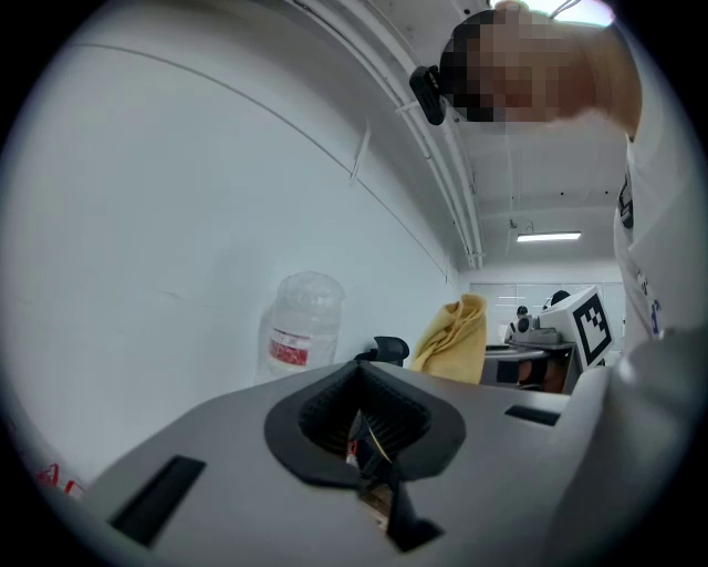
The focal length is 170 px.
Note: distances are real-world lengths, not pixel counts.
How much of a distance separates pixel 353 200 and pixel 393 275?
67.6cm

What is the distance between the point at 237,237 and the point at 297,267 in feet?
0.93

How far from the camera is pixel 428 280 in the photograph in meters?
2.06

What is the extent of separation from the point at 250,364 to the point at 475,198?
3103 millimetres

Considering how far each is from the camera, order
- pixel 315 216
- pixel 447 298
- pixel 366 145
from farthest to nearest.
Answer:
pixel 447 298, pixel 366 145, pixel 315 216

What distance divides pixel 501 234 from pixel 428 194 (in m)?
2.66

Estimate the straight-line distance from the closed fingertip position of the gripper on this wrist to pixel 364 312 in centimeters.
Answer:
99.9

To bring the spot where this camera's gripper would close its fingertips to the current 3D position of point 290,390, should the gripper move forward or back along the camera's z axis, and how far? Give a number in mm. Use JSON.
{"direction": "back", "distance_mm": 37}

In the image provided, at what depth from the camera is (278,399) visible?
0.218 ft

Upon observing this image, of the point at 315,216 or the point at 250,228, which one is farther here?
the point at 315,216

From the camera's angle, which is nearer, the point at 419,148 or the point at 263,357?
the point at 263,357

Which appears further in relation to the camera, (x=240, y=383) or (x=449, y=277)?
(x=449, y=277)

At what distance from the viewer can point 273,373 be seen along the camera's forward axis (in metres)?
0.50

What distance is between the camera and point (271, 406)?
0.199ft

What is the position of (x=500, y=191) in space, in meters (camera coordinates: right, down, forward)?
(2.667, -1.650, 2.248)

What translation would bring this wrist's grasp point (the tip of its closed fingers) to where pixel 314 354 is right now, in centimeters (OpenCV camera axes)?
(-13.6, 18.4, 39.2)

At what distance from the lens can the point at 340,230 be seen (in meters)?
0.93

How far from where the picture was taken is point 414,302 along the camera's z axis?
1.71 meters

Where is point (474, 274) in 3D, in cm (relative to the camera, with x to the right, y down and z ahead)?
(290.2, -17.1, 355.8)

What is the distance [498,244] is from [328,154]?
4318mm

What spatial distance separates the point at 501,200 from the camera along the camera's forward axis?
97.12 inches

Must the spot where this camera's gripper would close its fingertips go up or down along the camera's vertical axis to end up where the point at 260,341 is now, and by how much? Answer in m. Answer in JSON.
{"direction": "down", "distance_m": 0.195}

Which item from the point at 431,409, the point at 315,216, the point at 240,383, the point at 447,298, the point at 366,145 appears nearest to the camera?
the point at 431,409

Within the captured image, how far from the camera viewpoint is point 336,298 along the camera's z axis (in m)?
0.55

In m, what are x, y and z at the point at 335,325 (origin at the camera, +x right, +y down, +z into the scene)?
(-0.065, 0.151, 0.561)

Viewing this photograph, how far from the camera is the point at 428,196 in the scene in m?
2.15

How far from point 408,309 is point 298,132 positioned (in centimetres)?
163.8
